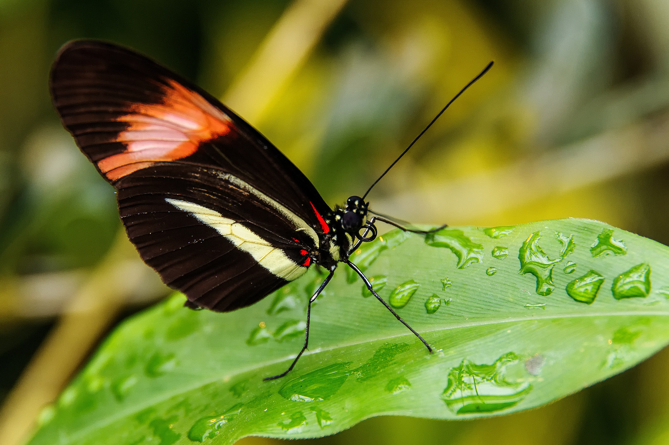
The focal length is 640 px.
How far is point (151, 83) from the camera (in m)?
0.07
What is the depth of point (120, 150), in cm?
7.7
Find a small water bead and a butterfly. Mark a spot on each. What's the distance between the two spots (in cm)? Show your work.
Small water bead: at (457, 245), depth ≈ 6.7 cm
Butterfly: at (201, 184), depth ≈ 7.8 cm
Gap across the image ≈ 3.0 cm
Depth gap = 7.8 - 6.7 = 1.1 cm
Distance = sqrt(gap across the image^2 + depth gap^2) = sqrt(3.0^2 + 1.1^2) = 3.2 cm
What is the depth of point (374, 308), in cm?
7.0
